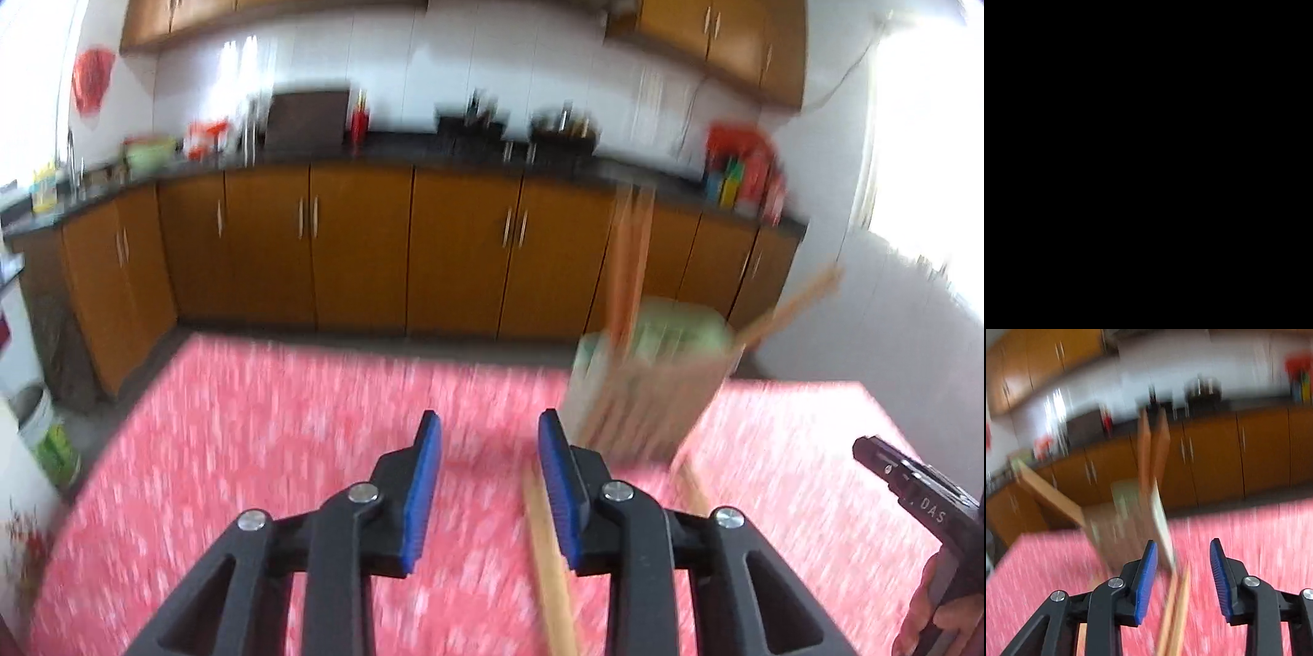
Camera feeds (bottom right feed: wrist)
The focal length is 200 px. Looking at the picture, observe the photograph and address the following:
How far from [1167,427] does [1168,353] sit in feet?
2.906

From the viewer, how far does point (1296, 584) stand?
21.0cm

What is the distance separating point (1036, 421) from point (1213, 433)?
2032 mm

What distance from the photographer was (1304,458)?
119.2 centimetres

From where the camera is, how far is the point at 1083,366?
1.497 m

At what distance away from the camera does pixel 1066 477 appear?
1.586 metres

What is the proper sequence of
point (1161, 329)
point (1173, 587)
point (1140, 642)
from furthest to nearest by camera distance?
point (1161, 329) → point (1173, 587) → point (1140, 642)

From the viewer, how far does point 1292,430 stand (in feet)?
3.690

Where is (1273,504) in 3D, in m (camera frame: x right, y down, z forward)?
(0.970, 0.091, 1.334)

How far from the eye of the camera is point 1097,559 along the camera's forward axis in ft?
1.354

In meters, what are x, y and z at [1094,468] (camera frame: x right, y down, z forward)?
(-0.435, -0.183, 1.510)

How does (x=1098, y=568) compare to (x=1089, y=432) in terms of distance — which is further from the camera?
(x=1089, y=432)

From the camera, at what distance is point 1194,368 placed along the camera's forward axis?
153.7 centimetres

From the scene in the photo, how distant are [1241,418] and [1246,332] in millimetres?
946

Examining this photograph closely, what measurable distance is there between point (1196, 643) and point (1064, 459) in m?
1.596

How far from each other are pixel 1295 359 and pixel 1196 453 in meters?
1.423

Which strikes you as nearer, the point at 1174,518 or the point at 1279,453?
the point at 1279,453

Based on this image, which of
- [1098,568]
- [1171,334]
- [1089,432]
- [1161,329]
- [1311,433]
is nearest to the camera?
[1098,568]

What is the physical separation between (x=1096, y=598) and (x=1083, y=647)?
0.861ft

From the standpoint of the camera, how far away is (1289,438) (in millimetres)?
1157

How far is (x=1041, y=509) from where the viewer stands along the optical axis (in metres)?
1.804

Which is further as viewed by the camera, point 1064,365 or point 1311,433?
point 1064,365

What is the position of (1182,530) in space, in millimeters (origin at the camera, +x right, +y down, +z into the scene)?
(71, 84, 423)
